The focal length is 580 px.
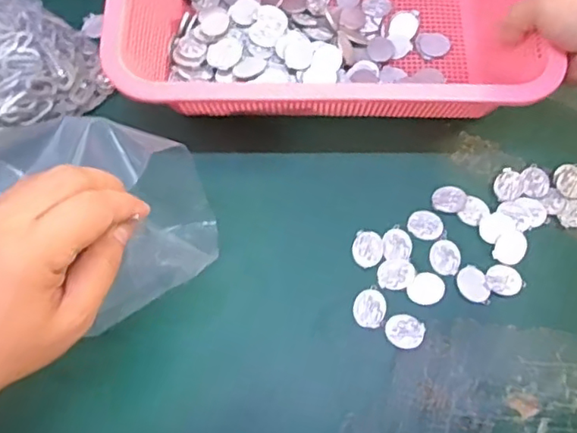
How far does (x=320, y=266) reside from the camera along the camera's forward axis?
40.1 centimetres

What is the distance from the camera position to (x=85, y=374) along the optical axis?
367mm

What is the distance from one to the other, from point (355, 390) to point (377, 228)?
0.110 m

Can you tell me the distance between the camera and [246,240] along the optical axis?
403 mm

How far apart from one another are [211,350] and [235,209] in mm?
95

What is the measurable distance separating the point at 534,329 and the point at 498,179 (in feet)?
0.365

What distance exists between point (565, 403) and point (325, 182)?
217 millimetres

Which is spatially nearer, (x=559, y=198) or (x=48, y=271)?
(x=48, y=271)

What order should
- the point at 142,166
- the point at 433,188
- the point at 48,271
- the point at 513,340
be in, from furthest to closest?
1. the point at 433,188
2. the point at 513,340
3. the point at 142,166
4. the point at 48,271

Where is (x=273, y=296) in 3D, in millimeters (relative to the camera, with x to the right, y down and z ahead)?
(-9, 53, 394)

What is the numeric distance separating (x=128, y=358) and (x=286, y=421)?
0.347 feet

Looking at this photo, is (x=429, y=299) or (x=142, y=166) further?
(x=429, y=299)

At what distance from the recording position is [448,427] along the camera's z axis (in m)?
0.361

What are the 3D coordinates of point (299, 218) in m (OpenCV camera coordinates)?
(0.009, 0.001, 0.411)

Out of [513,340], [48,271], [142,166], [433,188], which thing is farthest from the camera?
[433,188]

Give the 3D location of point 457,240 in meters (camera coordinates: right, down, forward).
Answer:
(0.121, 0.017, 0.403)

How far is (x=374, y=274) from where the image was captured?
1.301 feet

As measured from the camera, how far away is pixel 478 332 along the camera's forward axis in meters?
0.381

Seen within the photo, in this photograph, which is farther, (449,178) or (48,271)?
(449,178)

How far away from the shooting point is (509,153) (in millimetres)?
427

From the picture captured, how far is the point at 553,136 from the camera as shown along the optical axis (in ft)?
1.416

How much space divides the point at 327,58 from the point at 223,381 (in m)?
0.242

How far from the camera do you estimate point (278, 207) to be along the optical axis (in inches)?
16.25
